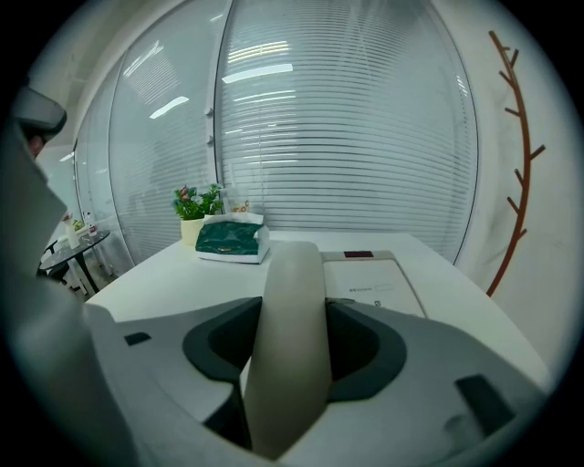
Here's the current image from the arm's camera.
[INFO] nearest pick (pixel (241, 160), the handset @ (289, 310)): handset @ (289, 310)
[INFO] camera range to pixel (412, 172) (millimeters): 357
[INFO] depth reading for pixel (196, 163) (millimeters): 437
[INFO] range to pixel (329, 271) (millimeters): 152
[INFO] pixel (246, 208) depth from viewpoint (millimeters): 381
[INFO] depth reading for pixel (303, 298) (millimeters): 93
